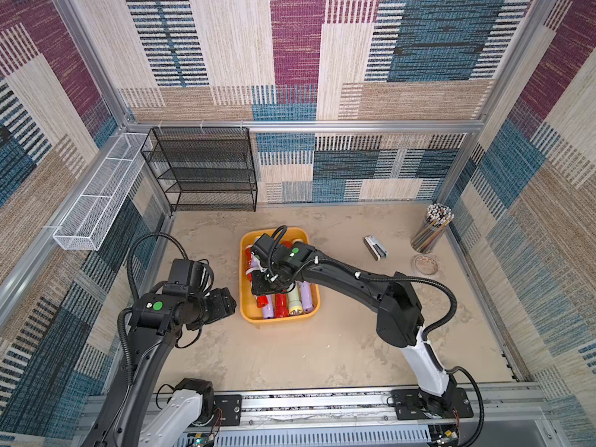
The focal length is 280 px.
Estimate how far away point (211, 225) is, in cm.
116.7
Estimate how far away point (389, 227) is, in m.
1.156
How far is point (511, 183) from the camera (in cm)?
84.8
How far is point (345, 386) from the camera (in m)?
0.791
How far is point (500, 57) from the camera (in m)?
0.822
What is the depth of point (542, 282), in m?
0.754
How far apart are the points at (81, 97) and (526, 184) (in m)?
1.252
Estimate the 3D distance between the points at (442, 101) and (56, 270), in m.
1.198
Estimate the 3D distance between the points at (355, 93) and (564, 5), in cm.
51.0
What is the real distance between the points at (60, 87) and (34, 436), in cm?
80.6
